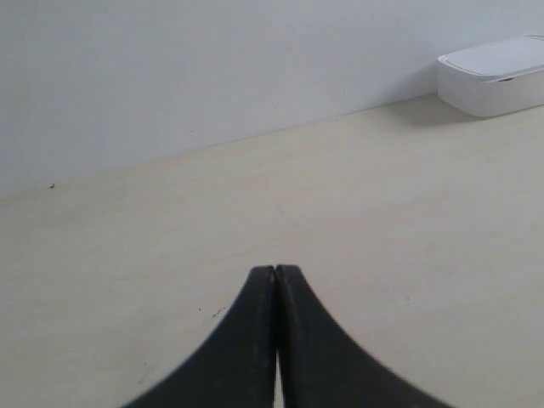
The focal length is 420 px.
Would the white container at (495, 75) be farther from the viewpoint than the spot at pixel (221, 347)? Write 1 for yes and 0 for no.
1
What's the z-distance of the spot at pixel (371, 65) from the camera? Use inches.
About 26.1 inches.
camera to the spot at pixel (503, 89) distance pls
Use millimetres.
About 574 millimetres.
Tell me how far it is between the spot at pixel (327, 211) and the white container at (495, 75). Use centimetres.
About 31.0 centimetres.
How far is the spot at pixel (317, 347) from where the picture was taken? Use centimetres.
About 7.6 centimetres.
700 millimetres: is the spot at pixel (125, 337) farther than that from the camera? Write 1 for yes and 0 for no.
0
